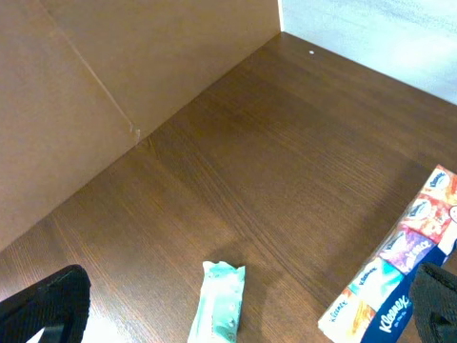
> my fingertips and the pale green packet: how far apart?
324 millimetres
